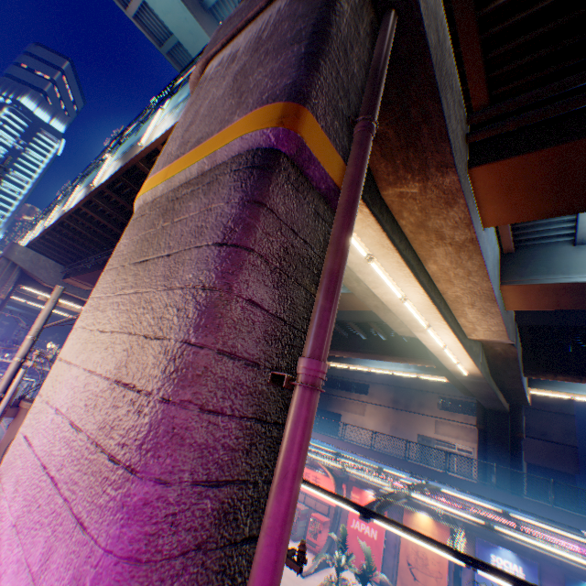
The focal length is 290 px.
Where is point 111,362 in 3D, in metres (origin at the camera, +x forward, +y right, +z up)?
(2.52, -1.56, -0.59)

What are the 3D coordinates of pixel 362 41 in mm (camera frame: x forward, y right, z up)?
(3656, 863, 3136)

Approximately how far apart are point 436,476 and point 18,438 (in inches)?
848

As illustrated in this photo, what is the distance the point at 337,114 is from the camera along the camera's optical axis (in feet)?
10.2

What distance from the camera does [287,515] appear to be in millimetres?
1925

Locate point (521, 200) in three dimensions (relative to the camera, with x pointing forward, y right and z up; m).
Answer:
(6.39, 4.98, 2.01)

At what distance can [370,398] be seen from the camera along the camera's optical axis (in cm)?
4356

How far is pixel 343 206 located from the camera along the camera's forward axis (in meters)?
2.79

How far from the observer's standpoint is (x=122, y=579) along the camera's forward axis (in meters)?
1.55

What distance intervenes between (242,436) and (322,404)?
4948cm

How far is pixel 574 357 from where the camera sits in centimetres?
1614

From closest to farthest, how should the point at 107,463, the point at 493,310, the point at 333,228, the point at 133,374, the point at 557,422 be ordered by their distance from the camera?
1. the point at 107,463
2. the point at 133,374
3. the point at 333,228
4. the point at 493,310
5. the point at 557,422

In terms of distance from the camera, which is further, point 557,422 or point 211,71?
point 557,422

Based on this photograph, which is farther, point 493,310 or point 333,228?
point 493,310

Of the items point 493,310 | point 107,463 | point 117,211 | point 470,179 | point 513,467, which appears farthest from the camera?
point 513,467

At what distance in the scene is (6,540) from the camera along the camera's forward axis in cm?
227

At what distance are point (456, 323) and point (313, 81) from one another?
1067 centimetres

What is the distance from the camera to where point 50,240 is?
74.3 ft

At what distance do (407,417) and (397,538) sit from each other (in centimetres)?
2331

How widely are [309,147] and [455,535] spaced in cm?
1991

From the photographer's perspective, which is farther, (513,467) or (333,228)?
(513,467)

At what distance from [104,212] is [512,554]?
2782 centimetres

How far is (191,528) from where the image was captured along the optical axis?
5.89 feet
